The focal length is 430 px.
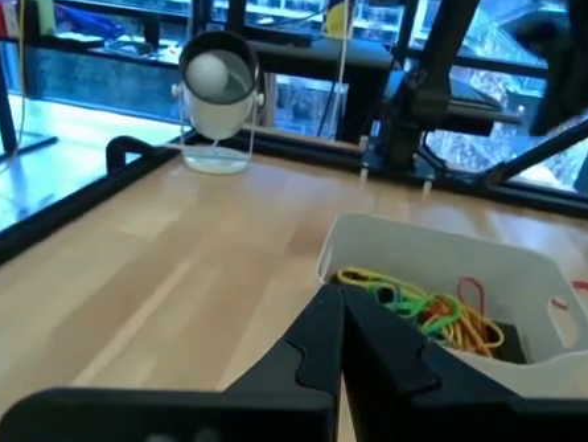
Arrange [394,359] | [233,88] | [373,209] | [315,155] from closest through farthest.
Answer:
[394,359], [373,209], [233,88], [315,155]

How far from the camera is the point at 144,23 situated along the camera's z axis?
87.76 inches

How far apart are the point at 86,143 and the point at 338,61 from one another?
302.3cm

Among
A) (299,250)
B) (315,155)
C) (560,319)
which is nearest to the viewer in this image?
(560,319)

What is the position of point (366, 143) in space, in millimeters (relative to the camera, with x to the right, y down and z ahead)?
(143, -151, 847)

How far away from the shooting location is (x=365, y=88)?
3.572 ft

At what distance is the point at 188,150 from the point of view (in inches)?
26.98

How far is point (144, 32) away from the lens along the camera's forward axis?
85.72 inches

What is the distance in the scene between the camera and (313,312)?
88 millimetres

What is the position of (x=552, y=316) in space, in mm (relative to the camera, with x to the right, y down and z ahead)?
(217, 80, 357)

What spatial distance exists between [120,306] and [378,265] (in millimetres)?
241

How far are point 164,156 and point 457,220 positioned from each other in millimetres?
458

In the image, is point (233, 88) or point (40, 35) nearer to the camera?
point (233, 88)

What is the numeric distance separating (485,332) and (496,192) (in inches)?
16.20

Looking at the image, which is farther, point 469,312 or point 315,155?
point 315,155

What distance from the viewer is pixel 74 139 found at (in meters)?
3.483

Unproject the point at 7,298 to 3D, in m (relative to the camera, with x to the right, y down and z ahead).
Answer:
(-0.242, 0.065, 0.354)

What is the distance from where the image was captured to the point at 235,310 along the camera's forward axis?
0.380m

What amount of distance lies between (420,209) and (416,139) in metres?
0.137

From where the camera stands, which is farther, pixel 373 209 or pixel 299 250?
pixel 373 209

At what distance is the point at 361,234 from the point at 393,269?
0.047 metres

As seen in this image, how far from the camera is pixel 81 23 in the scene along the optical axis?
208.8 cm

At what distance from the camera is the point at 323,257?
33.6 cm
